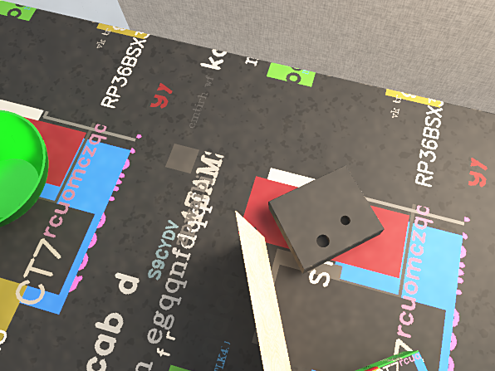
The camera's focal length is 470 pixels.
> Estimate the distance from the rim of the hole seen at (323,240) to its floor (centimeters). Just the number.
0.6
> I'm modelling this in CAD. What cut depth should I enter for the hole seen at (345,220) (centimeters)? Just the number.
0.6
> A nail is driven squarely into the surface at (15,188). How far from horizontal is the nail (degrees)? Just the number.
90
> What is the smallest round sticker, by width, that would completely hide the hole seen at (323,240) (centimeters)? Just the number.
0.9
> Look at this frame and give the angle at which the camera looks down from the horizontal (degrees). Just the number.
69
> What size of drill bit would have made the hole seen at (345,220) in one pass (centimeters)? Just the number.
0.7
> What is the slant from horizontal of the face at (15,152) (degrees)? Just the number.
52
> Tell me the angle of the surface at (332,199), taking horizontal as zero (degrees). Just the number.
0
